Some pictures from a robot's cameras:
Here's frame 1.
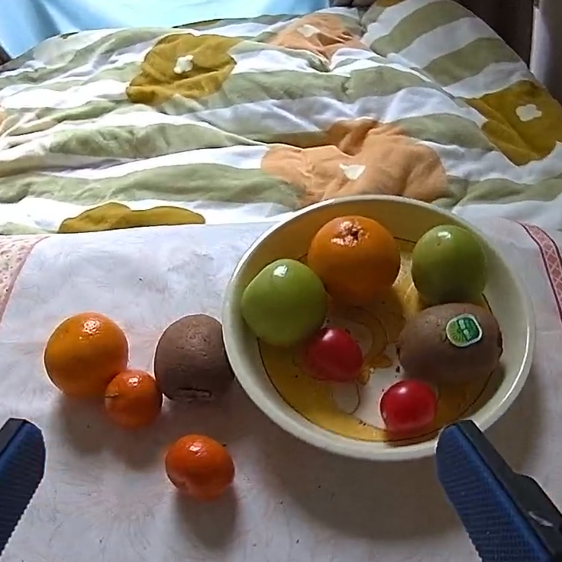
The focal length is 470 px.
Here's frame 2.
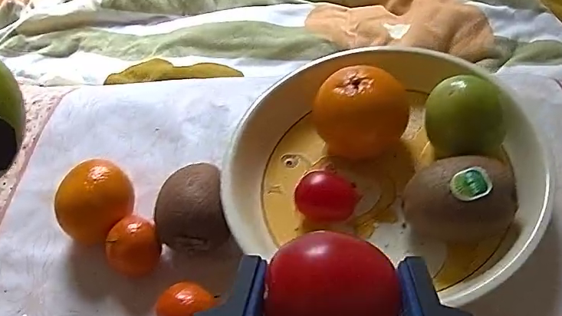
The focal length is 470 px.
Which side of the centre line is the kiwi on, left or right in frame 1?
left
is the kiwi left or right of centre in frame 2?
left
